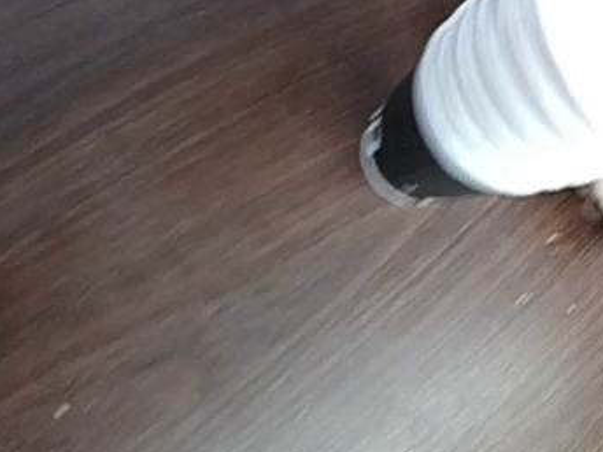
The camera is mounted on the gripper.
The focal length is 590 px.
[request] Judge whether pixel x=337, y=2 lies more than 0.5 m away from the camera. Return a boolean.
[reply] False
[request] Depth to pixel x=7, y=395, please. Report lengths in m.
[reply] It's about 0.272 m away.
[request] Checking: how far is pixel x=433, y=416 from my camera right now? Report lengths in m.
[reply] I'd estimate 0.334 m.
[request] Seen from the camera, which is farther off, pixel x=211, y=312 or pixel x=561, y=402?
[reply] I'd go with pixel x=561, y=402.
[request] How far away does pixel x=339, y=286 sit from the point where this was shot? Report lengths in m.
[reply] 0.329 m from the camera.
